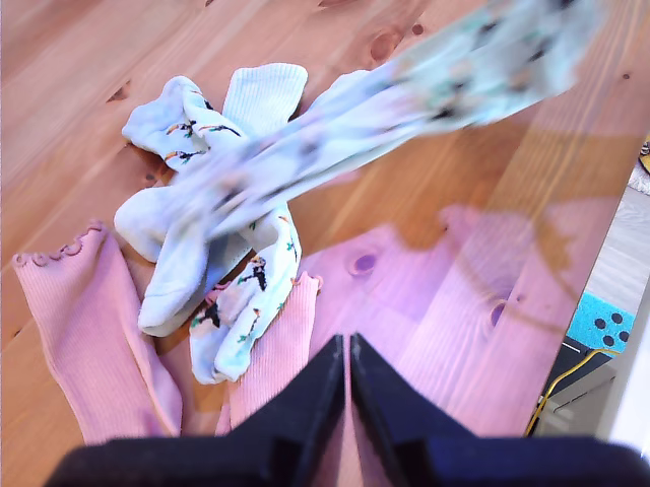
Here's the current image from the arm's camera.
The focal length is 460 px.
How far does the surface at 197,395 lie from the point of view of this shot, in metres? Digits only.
0.297
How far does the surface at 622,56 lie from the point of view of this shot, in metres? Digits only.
0.418
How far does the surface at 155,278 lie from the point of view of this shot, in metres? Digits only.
0.292
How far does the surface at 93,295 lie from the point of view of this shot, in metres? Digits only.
0.314
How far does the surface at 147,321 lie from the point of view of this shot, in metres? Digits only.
0.282
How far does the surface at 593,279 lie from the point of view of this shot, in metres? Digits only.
1.134
